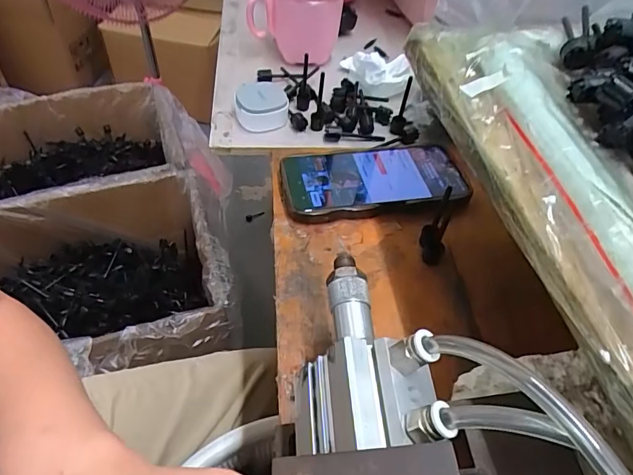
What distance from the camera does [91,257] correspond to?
81.6 centimetres

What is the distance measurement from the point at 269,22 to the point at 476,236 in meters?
0.393

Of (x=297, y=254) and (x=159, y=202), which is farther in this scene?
(x=159, y=202)

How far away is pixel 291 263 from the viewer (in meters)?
0.353

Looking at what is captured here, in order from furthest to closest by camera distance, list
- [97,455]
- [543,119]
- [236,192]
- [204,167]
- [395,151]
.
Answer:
[236,192]
[204,167]
[395,151]
[543,119]
[97,455]

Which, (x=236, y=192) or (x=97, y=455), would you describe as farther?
(x=236, y=192)

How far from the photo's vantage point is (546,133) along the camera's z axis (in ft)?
0.775

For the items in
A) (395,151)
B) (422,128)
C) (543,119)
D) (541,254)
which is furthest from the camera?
(422,128)

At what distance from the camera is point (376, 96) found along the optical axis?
0.503m

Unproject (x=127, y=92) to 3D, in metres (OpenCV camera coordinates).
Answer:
(-0.427, -0.325, 0.957)

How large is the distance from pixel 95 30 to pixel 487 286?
151.3 centimetres

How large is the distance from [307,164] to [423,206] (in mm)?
111

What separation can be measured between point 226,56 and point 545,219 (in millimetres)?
484

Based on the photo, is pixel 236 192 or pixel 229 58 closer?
pixel 229 58

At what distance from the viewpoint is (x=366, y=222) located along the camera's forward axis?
384 mm

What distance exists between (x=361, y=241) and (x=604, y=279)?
0.205 metres

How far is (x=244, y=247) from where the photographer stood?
1.402 metres

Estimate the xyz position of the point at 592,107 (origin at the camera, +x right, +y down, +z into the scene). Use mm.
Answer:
(152, -72, 256)

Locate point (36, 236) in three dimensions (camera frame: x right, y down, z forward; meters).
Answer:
(-0.505, -0.002, 0.755)

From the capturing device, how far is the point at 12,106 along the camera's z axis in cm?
91.5

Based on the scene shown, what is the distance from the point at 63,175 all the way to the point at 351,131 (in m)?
0.742

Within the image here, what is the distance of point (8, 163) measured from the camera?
3.142ft

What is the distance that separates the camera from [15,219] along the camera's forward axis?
0.719 meters
